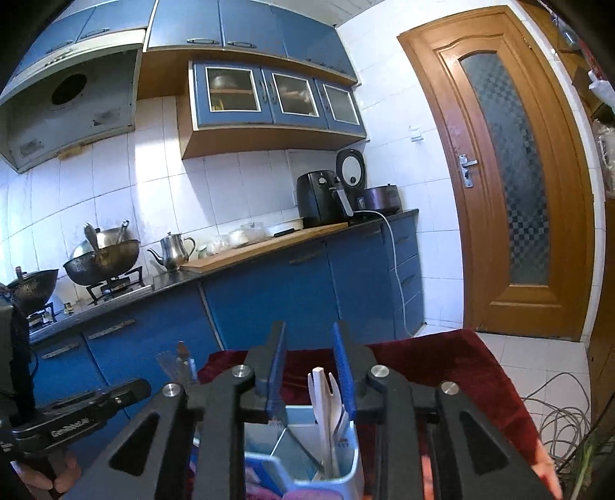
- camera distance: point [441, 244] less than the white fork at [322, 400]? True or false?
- false
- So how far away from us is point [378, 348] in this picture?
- around 414 mm
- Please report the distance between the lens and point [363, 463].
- around 192 mm
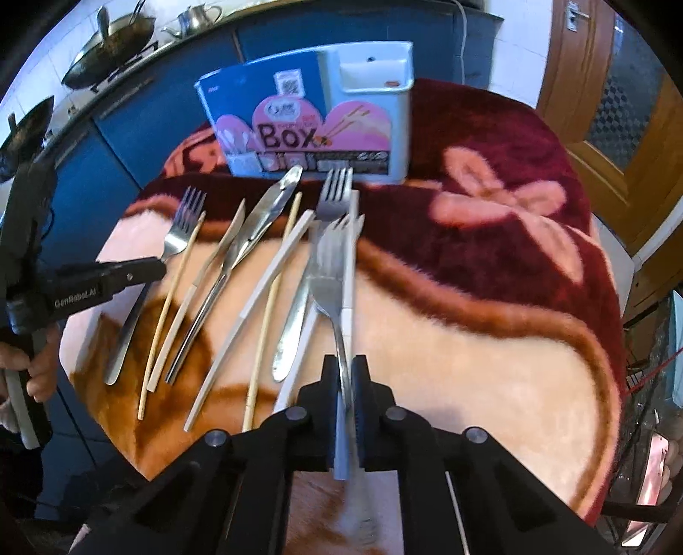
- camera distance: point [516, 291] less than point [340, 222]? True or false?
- true
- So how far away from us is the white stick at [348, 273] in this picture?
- around 164 mm
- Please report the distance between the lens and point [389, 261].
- around 171 mm
